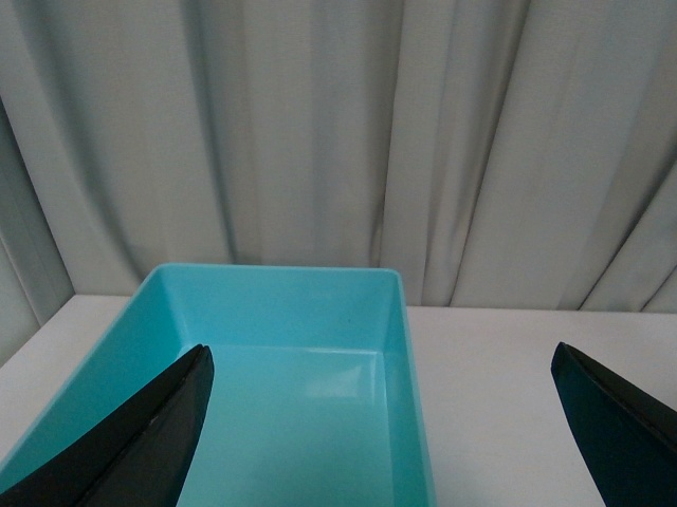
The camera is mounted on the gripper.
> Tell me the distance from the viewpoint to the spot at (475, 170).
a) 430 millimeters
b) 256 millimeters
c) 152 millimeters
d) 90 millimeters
a
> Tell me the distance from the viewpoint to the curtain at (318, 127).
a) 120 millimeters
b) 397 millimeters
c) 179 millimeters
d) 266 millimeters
b
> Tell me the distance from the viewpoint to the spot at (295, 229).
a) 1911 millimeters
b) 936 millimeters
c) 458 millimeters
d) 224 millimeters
c
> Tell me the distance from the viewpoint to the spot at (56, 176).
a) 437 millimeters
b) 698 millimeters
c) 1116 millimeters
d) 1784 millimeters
a
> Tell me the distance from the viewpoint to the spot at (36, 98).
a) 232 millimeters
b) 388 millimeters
b
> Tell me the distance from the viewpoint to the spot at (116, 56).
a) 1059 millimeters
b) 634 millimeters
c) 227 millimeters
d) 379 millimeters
d
